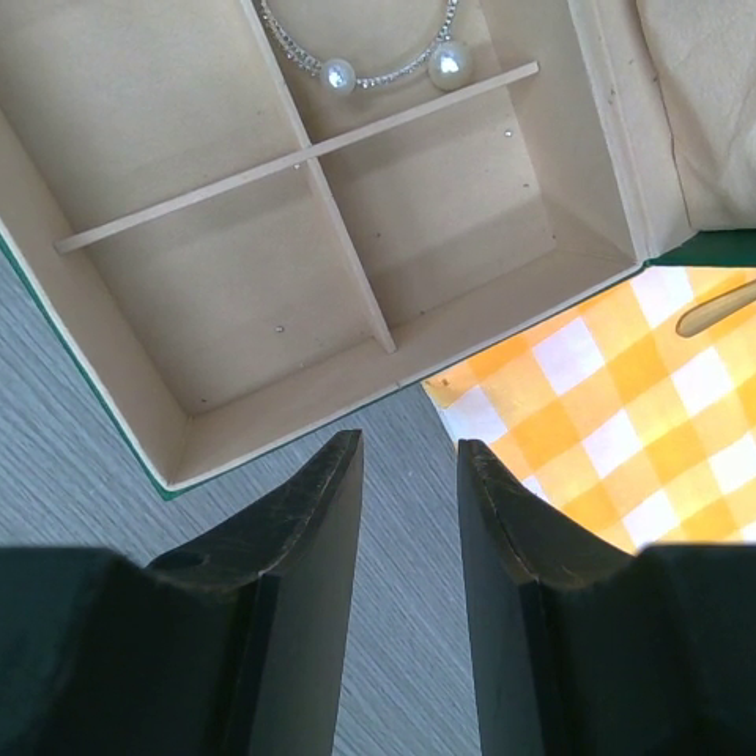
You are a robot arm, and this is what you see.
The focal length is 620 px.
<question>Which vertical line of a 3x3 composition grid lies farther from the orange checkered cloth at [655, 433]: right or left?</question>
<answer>left</answer>
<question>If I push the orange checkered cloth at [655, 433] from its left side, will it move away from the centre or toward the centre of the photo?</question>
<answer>away from the centre</answer>
